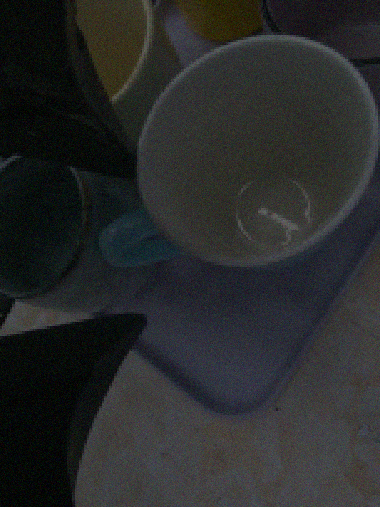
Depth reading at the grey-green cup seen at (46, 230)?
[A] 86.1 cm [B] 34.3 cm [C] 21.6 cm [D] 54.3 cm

C

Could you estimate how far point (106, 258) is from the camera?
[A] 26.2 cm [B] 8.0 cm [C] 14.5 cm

C

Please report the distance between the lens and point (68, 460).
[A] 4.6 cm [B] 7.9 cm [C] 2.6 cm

A

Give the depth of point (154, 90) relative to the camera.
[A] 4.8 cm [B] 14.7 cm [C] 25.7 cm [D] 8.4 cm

B

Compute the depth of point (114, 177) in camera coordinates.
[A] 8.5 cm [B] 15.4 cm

B

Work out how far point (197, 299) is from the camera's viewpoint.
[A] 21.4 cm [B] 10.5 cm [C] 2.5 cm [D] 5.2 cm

A

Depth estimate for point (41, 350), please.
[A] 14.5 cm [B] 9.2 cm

B

